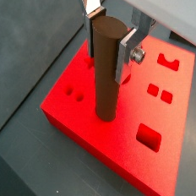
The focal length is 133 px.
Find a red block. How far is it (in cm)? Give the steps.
Position in the image: (78, 106)
Edges: (45, 99), (184, 121)
Size in pixels = √((184 - 45)² + (121 - 99)²) = 141 px
True size ≈ 24.1 cm
Distance from the camera = focal length × true size / size in pixels = 133 × 24.1 / 141 = 22.7 cm
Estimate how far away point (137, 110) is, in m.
0.225
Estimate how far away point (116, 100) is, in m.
0.188
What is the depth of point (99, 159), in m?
0.233
